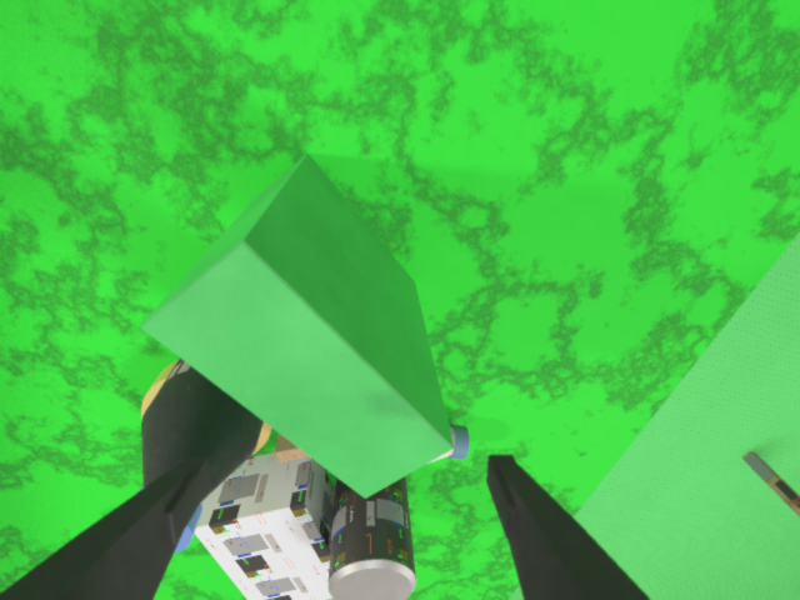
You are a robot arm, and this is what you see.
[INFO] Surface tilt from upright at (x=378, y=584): 90 deg
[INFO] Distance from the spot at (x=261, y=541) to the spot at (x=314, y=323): 32 cm
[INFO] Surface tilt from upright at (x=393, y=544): 0 deg
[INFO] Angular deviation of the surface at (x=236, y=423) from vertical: 25 deg
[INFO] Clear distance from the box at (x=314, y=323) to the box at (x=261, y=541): 15 cm
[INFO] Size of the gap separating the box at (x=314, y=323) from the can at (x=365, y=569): 16 cm
